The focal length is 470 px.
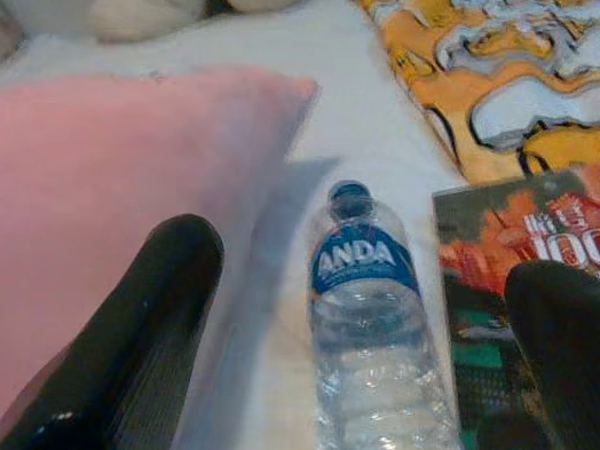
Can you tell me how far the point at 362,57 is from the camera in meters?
0.642

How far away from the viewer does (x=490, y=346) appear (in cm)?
22.5

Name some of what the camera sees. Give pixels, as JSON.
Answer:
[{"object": "clear water bottle", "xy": [373, 346]}]

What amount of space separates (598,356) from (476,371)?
0.539 feet

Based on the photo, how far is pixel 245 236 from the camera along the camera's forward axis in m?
0.278

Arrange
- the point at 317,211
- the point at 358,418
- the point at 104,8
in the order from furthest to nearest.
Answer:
1. the point at 104,8
2. the point at 317,211
3. the point at 358,418

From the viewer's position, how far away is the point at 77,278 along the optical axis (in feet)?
0.562

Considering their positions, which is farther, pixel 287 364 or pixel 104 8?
pixel 104 8

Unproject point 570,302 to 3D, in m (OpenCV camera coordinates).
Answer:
(0.046, 0.013, 0.076)

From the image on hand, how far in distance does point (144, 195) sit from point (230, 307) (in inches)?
4.14

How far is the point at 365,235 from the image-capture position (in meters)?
0.249

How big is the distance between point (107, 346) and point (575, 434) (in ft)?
0.248

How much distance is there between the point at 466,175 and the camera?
1.174ft

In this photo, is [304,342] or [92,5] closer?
[304,342]

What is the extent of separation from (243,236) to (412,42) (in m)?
0.450

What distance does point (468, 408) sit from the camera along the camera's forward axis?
0.678 ft

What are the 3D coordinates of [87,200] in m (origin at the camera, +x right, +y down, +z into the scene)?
(-0.088, -0.010, 0.197)

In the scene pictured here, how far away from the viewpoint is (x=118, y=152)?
0.731 ft
